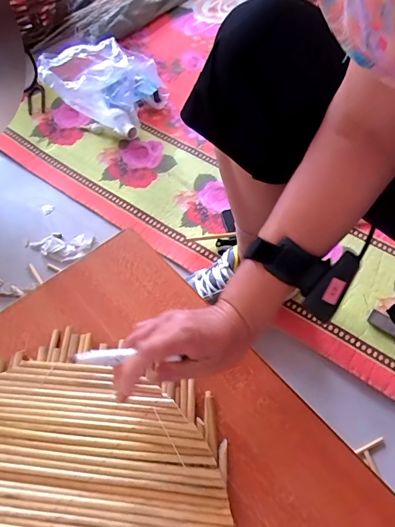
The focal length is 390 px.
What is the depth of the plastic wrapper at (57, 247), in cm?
81.2
